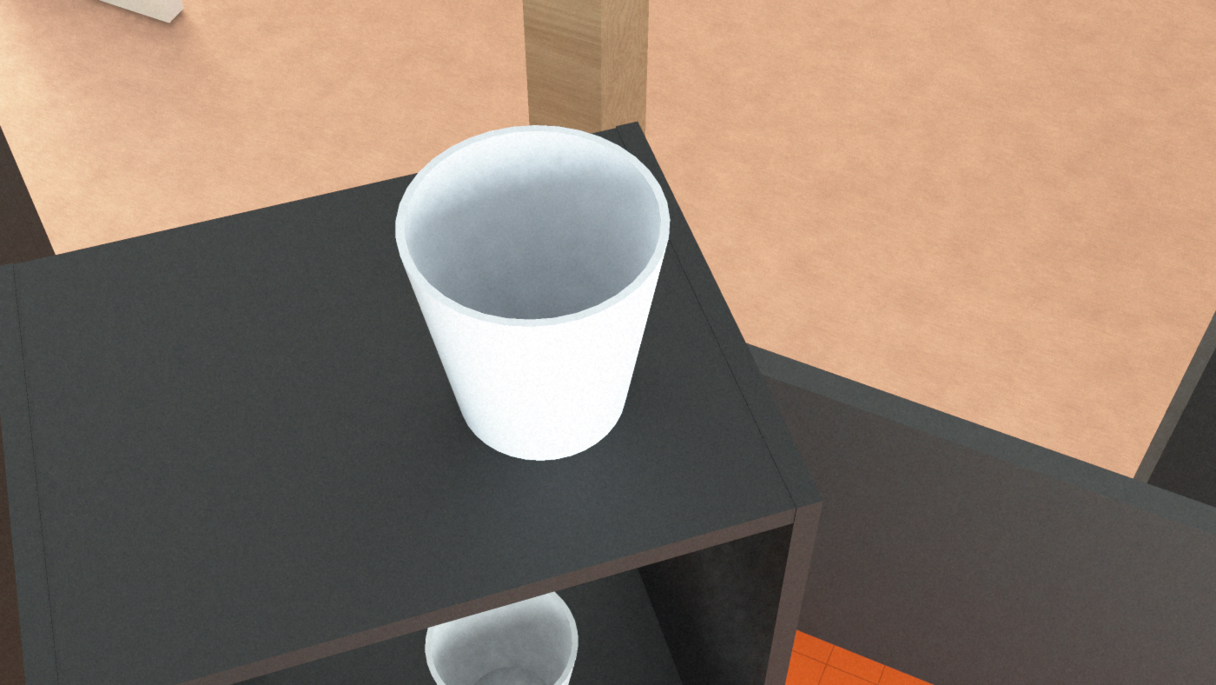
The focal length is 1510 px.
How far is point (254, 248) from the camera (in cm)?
62.1
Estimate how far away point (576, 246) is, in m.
0.561
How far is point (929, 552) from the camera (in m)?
1.053
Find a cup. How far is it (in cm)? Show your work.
Location: (530, 261)
Opposite edges: (495, 130), (611, 427)
Span in the image = √((611 - 495)² + (427 - 130)²) = 319 px
Actual span ≈ 11.6 cm
Depth = focal length × actual span / span in the image = 1510 × 11.6 / 319 = 54.9 cm
